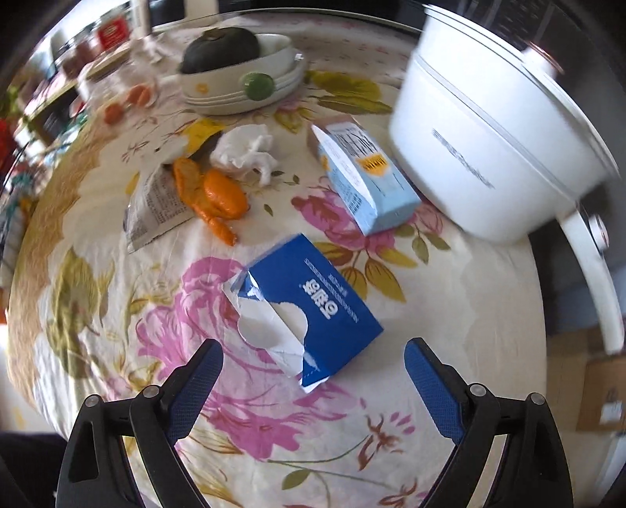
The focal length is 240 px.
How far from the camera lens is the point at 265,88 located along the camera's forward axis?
0.17m

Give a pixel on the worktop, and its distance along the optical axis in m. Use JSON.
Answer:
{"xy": [450, 297], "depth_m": 0.186}

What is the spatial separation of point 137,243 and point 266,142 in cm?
14.8

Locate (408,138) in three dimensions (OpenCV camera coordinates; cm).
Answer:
(8.6, -12.5, 18.4)

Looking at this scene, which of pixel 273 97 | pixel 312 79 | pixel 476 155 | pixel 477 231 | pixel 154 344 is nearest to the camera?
pixel 476 155

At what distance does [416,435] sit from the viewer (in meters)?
0.15

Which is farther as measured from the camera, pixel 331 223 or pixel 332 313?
pixel 331 223

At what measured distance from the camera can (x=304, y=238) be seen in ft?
0.54

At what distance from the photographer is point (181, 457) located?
125 mm

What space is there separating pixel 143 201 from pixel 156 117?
0.670 feet

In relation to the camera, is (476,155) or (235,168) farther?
(235,168)

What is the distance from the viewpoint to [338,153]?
0.18 metres

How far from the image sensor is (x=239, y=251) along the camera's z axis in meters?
0.18

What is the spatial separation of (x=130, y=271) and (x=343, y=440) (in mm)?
226

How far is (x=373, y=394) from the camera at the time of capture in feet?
0.51

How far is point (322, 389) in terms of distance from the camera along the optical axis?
0.15 m

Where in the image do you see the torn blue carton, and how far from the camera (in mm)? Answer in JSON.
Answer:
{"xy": [309, 313], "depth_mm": 148}

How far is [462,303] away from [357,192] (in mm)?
133

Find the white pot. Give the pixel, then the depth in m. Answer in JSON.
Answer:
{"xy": [497, 141], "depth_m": 0.109}

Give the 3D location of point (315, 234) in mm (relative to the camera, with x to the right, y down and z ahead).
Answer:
(0, -32, 193)
